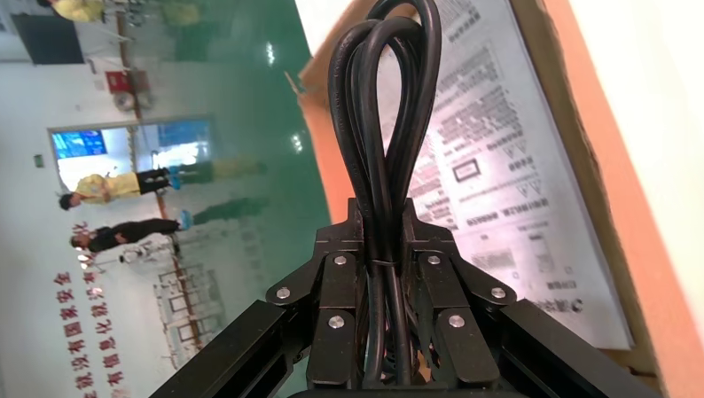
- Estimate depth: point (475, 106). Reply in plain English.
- Looking through the camera, point (475, 106) is about 22.4 cm away.
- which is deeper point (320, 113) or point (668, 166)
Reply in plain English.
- Of point (320, 113) and point (668, 166), the camera is farther from point (320, 113).
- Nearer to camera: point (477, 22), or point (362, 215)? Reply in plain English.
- Of point (477, 22) and point (362, 215), the one in front from the camera's view is point (362, 215).
